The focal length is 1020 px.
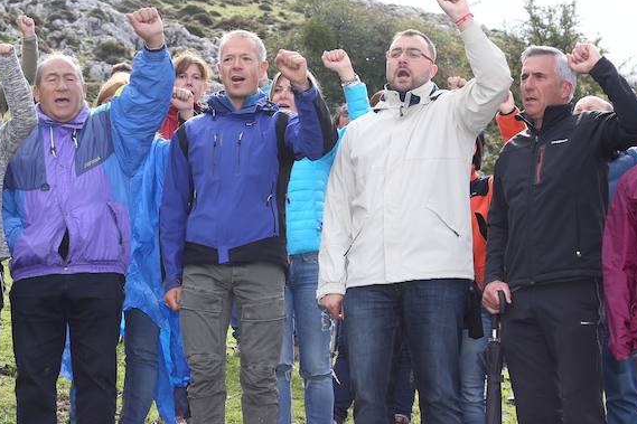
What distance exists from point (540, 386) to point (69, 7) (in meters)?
66.1

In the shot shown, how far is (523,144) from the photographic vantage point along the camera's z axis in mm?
5897

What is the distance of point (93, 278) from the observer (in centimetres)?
594

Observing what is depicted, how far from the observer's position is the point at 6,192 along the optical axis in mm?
6148

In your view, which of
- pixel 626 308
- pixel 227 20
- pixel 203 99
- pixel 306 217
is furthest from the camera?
pixel 227 20

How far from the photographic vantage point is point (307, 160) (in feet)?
23.0

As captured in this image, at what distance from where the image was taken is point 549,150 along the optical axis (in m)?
5.71

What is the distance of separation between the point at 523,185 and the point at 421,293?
85 cm

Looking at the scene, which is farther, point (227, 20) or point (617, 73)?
point (227, 20)

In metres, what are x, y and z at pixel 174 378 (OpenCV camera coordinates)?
(-1.12, 1.29, 7.80)

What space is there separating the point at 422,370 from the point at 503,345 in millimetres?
493

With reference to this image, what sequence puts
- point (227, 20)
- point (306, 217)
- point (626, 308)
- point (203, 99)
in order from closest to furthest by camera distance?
1. point (626, 308)
2. point (306, 217)
3. point (203, 99)
4. point (227, 20)

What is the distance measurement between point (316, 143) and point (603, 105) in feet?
9.26

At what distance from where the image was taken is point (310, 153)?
5.86m

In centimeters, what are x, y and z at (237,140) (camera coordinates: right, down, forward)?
(-48, -42, 602)

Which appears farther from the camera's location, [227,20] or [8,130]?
[227,20]

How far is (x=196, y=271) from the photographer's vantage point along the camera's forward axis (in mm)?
5967

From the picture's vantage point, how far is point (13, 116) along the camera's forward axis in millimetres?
6014

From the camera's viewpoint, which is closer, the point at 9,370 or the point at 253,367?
the point at 253,367

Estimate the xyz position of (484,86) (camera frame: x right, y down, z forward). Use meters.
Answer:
(0.90, -0.68, 5.67)

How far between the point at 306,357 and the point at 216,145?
1.61 m

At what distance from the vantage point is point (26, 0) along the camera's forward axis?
66243 millimetres

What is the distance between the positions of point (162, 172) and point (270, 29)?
64547 millimetres
